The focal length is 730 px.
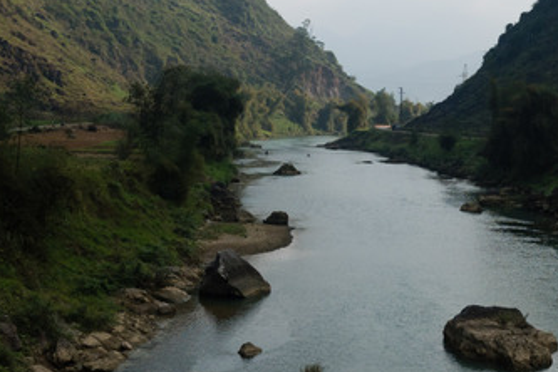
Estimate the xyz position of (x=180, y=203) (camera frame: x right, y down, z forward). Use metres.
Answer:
(-8.61, 1.58, 69.24)

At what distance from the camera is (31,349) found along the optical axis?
33.4 m

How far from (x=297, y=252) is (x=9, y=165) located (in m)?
26.9

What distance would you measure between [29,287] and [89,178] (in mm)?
17434

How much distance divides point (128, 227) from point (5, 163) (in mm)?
14655

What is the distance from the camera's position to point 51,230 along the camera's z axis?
4461 cm

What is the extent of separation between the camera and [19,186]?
4101 centimetres

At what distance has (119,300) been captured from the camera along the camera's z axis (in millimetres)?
42713

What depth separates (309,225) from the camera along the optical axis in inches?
2942

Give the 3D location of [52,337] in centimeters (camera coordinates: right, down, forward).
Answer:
(-972, 669, 3468)

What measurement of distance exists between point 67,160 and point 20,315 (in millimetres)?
15942

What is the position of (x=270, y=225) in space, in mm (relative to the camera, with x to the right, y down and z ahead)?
(-503, 3811, 72225)

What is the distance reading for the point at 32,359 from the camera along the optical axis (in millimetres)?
32749

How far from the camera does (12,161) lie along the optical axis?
40.9 metres

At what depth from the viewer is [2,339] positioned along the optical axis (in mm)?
32053

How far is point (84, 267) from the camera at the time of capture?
145 feet
